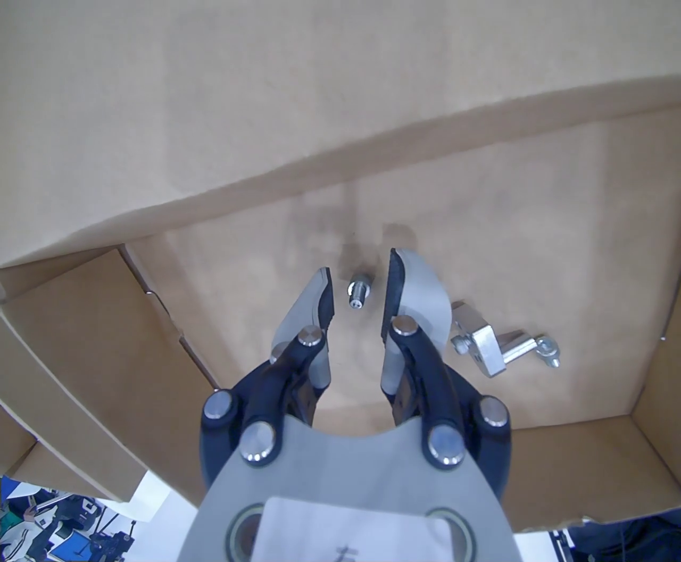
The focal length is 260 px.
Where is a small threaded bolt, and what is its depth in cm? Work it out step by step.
Location: (358, 294)
Edges: (353, 308), (363, 272)
Span in the image = √((363 - 353)² + (308 - 272)²) = 37 px
Physical span ≈ 2.0 cm
Distance from the camera = focal length · physical span / span in the image = 260 · 2.0 / 37 = 14.1 cm
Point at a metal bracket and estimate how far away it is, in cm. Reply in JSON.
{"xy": [487, 346], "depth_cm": 12.4}
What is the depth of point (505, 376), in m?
0.159
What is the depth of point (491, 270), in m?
0.129
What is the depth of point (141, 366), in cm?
14.0
